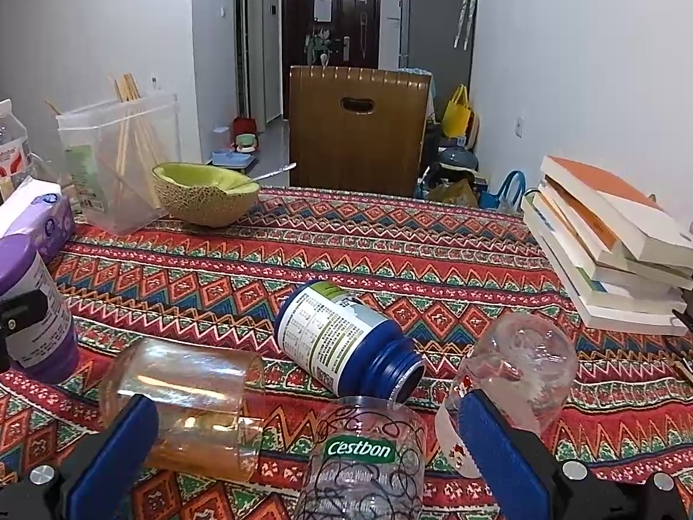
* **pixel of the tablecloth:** (430,264)
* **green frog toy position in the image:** green frog toy not visible
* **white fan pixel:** no white fan visible
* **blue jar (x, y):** (346,341)
